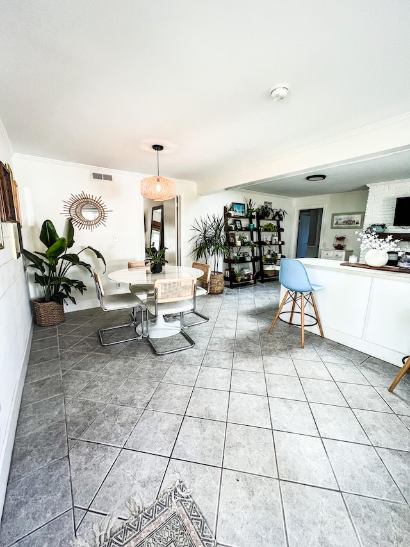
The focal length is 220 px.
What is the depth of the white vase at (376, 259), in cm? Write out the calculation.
Edges: (364, 257), (388, 257)
True span ≈ 24.9 cm
Span in the image = 388 − 364 = 24 px
Distance = focal length × true span ÷ span in the image = 220 × 24.9 ÷ 24 = 228.2 cm
